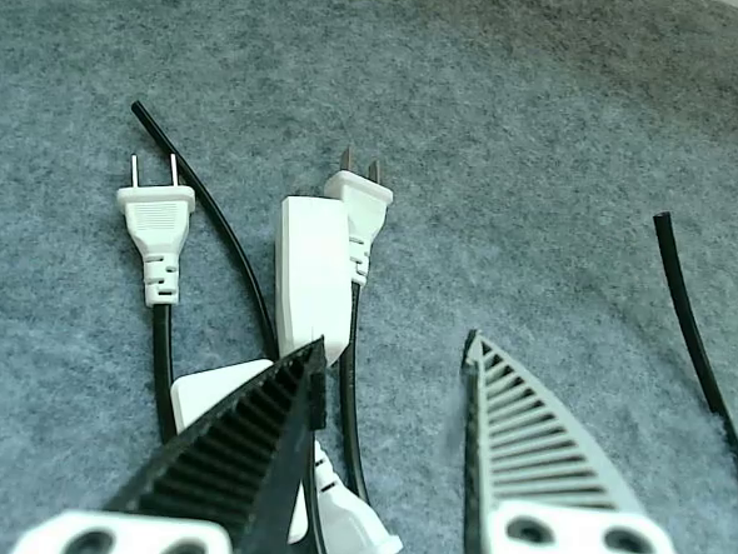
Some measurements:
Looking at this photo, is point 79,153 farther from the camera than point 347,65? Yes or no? No
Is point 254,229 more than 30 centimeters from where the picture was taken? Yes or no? No
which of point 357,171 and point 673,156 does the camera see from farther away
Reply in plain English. My answer is point 673,156.
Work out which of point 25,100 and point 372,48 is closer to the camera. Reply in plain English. Should be point 25,100.
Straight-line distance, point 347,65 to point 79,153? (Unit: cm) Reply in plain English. About 11.2 centimeters, straight-line.
